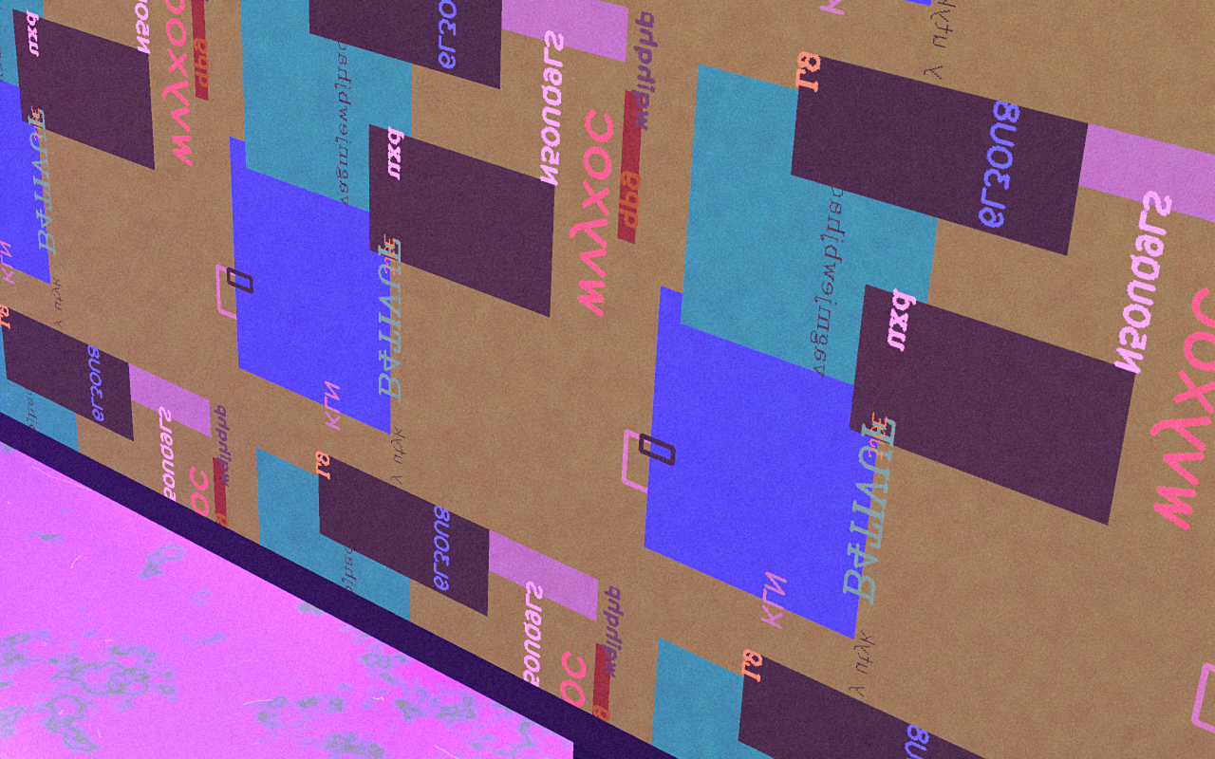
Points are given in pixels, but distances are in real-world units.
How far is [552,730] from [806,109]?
0.18m

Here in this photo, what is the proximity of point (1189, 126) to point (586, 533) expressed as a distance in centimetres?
17.4

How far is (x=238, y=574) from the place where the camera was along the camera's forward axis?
2.641 ft

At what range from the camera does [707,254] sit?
390 millimetres

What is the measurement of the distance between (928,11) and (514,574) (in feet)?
0.59

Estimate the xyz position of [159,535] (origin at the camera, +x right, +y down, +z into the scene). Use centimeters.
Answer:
(-19.2, 6.7, 83.0)

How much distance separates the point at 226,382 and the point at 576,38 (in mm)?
162

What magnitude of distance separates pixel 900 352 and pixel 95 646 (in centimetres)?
47.5

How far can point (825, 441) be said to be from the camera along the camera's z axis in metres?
0.39

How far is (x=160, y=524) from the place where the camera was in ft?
1.79

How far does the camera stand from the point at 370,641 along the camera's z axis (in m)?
0.77

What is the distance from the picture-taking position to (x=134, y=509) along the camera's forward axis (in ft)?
1.81

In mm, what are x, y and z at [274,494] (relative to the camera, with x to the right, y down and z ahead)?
(-87, 30, 507)

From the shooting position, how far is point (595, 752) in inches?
18.11

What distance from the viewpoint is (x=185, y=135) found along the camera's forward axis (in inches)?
19.02

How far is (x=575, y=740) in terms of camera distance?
0.46 m

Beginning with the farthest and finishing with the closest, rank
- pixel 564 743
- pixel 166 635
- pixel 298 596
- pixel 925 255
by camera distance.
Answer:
pixel 166 635 → pixel 564 743 → pixel 298 596 → pixel 925 255

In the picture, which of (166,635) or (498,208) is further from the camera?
(166,635)

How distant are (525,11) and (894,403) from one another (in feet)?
0.37

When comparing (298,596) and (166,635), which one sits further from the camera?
(166,635)

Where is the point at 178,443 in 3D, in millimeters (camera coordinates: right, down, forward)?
(-117, 17, 527)

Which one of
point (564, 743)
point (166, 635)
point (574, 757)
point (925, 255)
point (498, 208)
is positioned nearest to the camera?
point (925, 255)

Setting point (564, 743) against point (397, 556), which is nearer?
point (397, 556)
